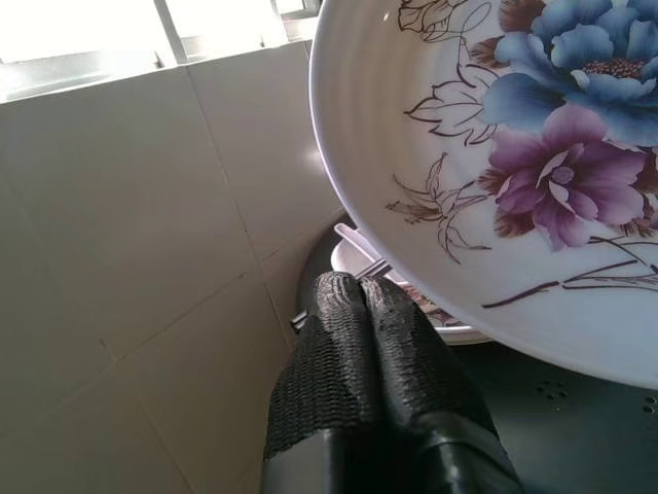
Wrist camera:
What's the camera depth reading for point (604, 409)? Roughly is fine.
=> 229mm
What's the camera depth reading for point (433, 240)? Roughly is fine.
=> 134mm
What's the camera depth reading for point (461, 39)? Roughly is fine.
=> 147mm
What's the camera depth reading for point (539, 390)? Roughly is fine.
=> 255mm
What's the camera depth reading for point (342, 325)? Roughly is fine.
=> 71mm
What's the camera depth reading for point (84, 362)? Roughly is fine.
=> 367mm
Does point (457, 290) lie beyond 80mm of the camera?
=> yes
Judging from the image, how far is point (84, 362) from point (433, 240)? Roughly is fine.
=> 358mm
